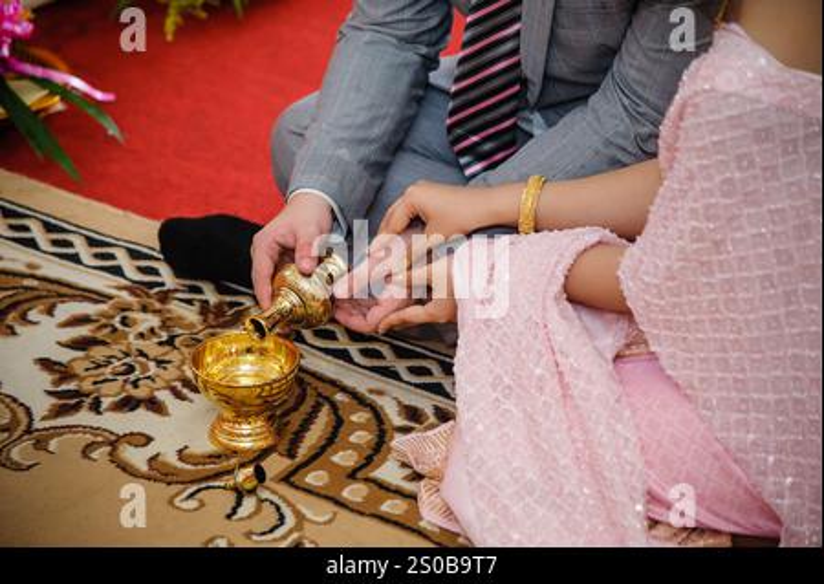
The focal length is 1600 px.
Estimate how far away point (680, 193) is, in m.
1.329
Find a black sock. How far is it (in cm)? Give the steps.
Location: (209, 248)
Endpoints: (160, 240), (248, 253)
Size in the image = √((248 - 160)² + (253 - 240)²) = 89 px
True size ≈ 10.3 cm
Distance from the camera = focal length · true size / size in the image = 1600 · 10.3 / 89 = 185.2 cm
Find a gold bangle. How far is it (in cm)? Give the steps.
Location: (530, 204)
Endpoints: (522, 233), (537, 176)
Size in the image = √((537 - 522)² + (233 - 176)²) = 59 px
True size ≈ 5.7 cm
Distance from the camera = focal length · true size / size in the image = 1600 · 5.7 / 59 = 154.6 cm
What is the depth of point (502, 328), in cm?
143.1
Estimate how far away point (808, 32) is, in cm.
129.4
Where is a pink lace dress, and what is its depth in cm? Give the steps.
Location: (696, 324)
Endpoints: (520, 544), (821, 94)
Size in the image = √((821 - 520)² + (544 - 94)²) = 541 px
True size ≈ 45.7 cm
Distance from the camera = focal length · true size / size in the image = 1600 · 45.7 / 541 = 135.2 cm
